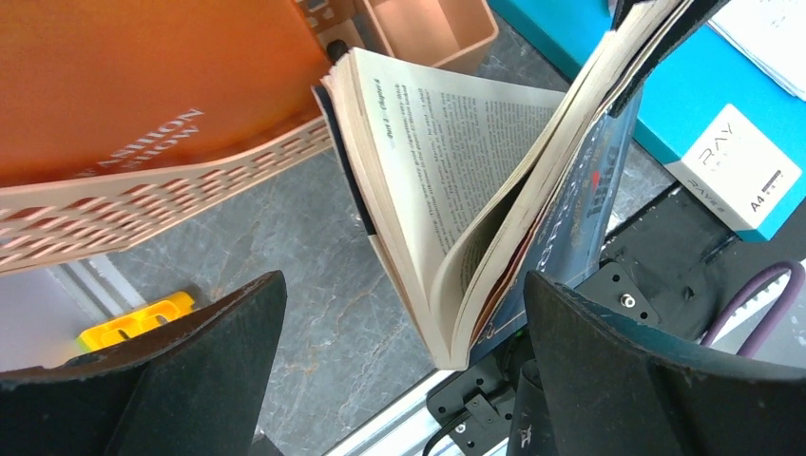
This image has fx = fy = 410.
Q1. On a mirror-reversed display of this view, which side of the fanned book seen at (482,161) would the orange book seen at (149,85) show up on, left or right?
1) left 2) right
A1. 2

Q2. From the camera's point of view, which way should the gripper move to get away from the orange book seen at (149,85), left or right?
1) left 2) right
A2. 2

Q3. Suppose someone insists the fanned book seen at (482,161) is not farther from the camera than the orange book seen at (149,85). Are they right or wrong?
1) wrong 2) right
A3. 1

